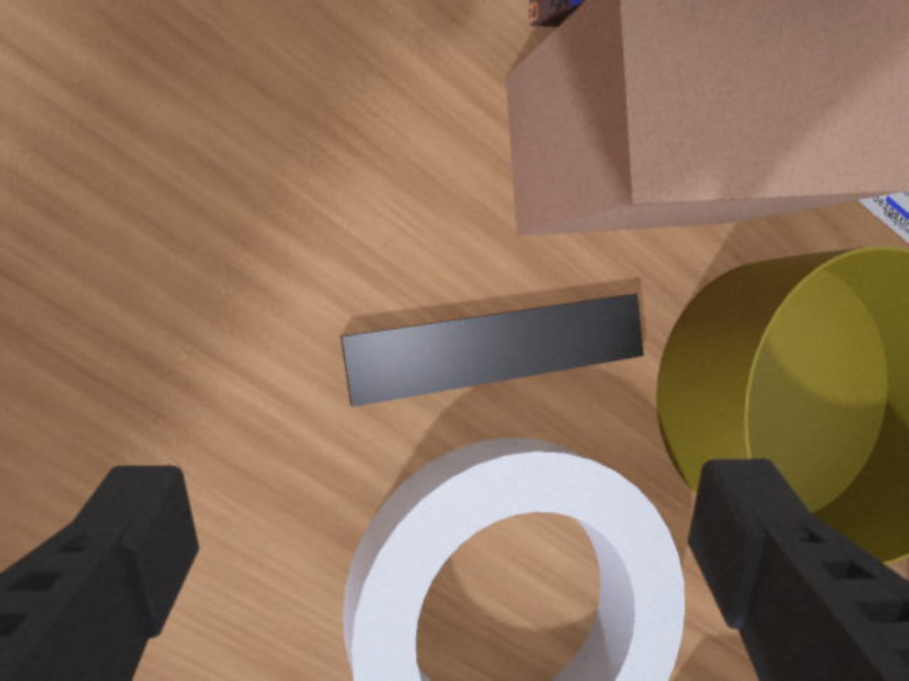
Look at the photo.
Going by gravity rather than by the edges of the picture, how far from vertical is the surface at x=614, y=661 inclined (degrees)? 0°
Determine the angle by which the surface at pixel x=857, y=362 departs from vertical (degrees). 90°
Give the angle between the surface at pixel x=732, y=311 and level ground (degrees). 89°
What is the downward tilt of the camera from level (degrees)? 74°
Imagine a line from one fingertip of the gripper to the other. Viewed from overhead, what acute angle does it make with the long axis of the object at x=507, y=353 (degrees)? 7°
